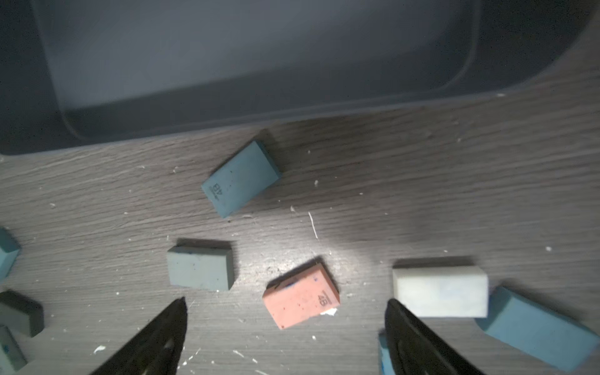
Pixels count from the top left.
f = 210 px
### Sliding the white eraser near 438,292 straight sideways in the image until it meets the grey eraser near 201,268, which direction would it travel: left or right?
left

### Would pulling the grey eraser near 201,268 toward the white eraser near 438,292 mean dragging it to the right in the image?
yes

